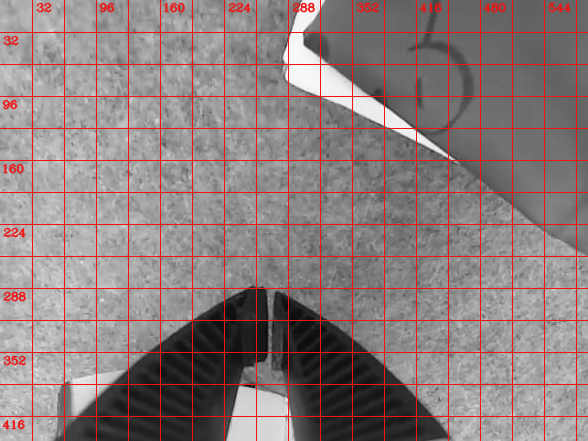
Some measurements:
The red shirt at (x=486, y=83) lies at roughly 137 mm from the camera.
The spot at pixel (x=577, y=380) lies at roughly 224 mm from the camera.
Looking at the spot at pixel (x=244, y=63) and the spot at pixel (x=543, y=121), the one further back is the spot at pixel (x=244, y=63).
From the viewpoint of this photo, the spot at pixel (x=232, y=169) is 192 mm away.
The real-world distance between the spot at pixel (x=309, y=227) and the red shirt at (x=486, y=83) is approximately 88 mm.
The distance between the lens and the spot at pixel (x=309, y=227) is 198 mm.
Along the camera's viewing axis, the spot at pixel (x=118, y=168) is 197 mm out.
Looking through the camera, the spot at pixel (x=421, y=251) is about 202 mm away.
